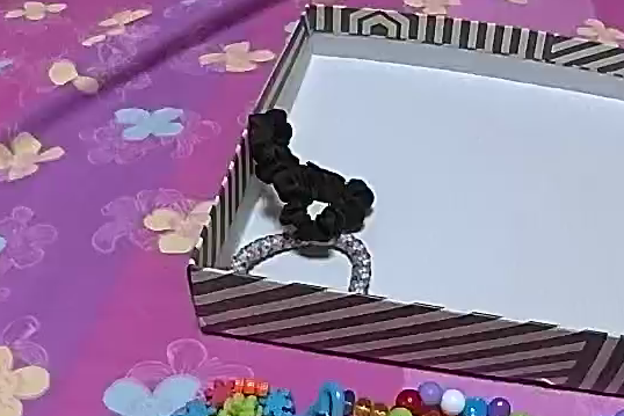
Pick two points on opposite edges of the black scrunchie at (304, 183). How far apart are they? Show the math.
True span ~ 6.2 cm
Edges: (248, 140), (354, 232)
Span in pixels = sqrt((354 - 248)**2 + (232 - 140)**2) = 140 px
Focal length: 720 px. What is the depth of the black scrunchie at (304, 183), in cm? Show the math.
Distance from the camera = focal length * true span / span in pixels = 720 * 6.2 / 140 = 31.9 cm
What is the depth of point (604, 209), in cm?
33.1
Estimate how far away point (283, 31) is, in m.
0.46
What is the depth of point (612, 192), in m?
0.34
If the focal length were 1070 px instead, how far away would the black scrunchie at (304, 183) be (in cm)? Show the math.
Distance from the camera = focal length * true span / span in pixels = 1070 * 6.2 / 140 = 47.4 cm
